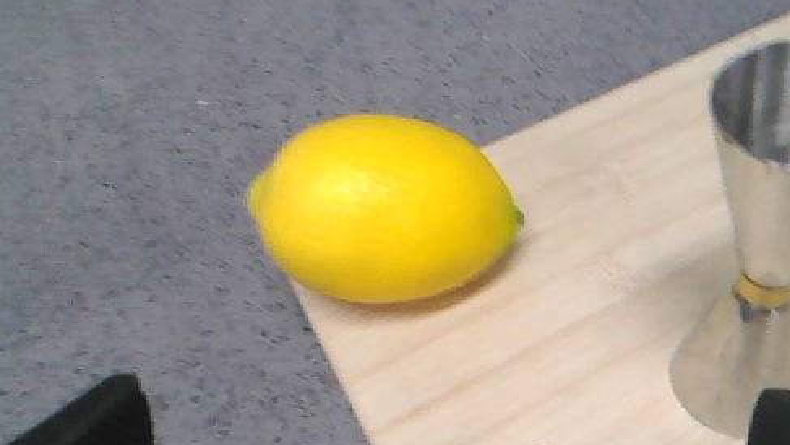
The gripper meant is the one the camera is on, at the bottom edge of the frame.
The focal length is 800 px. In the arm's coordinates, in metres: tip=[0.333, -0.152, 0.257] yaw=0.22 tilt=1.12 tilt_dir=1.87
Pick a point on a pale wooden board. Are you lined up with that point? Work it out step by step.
Pale wooden board: pixel (549, 353)
Spot straight below the gripper: below the image
Gap right in the image: about 0.018 m
Gap up in the image: about 0.093 m
Image right, in the arm's axes = (cos(yaw), sin(yaw)) = (cos(0.22), sin(0.22)) = (0.976, 0.218)
Image up, in the arm's axes = (-sin(yaw), cos(yaw)) = (-0.218, 0.976)
Move = gap right * image right + gap up * image up = 0.018 * (0.976, 0.218) + 0.093 * (-0.218, 0.976) = (-0.003, 0.095) m
New position = tip + move = (0.333, -0.152) + (-0.003, 0.095) = (0.330, -0.057) m
Length of the move = sqrt((-0.003)^2 + 0.095^2) = 0.095 m
Lined up (within 0.02 m)? 0.095 >= 0.02, so no
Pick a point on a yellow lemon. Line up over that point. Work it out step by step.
Yellow lemon: pixel (377, 207)
Spot straight below the gripper: below the image
Gap right in the image: about -0.032 m
Gap up in the image: about 0.114 m
Image right, in the arm's axes = (cos(yaw), sin(yaw)) = (cos(0.22), sin(0.22)) = (0.976, 0.218)
Image up, in the arm's axes = (-sin(yaw), cos(yaw)) = (-0.218, 0.976)
Move = gap right * image right + gap up * image up = -0.032 * (0.976, 0.218) + 0.114 * (-0.218, 0.976) = (-0.056, 0.104) m
New position = tip + move = (0.333, -0.152) + (-0.056, 0.104) = (0.277, -0.048) m
Length of the move = sqrt((-0.056)^2 + 0.104^2) = 0.118 m
Lined up before moving (within 0.02 m)? 0.118 >= 0.02, so no
